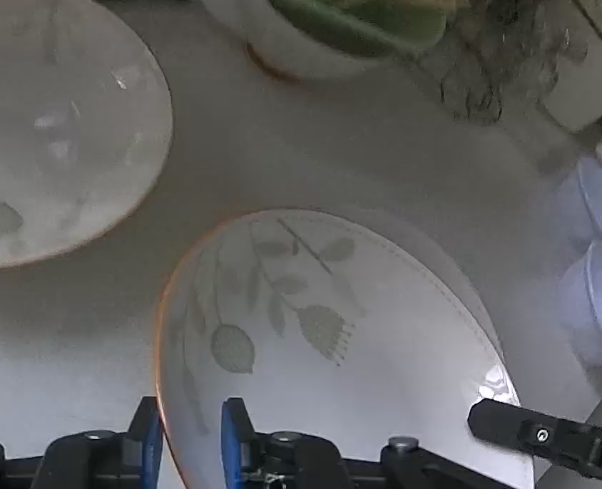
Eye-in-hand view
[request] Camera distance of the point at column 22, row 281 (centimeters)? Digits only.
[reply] 22.3
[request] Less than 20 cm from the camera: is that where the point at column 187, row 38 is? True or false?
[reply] False
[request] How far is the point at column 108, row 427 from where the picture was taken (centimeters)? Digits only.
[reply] 21.8
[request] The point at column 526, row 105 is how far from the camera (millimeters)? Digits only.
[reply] 601
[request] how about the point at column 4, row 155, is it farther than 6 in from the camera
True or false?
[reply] True
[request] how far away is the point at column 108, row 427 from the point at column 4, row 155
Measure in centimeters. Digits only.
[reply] 14.8
